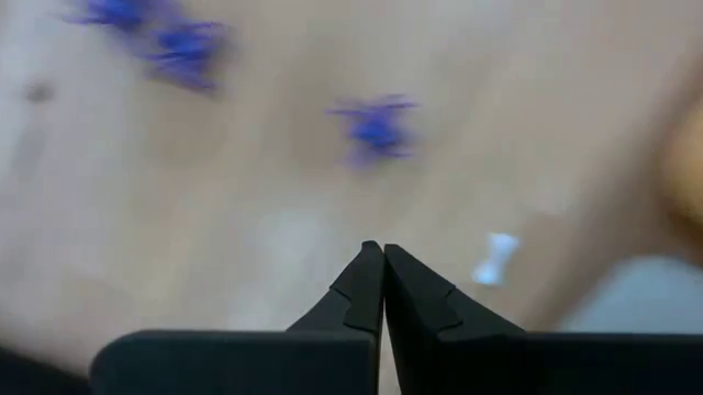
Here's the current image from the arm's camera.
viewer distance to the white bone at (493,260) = 16 centimetres
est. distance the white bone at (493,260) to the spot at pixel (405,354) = 10 centimetres
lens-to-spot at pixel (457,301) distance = 7 centimetres
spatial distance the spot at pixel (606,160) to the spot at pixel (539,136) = 3 centimetres
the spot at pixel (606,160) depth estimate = 15 centimetres
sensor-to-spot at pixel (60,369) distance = 16 centimetres
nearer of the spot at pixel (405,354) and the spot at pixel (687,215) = The spot at pixel (405,354)
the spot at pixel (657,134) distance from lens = 14 centimetres
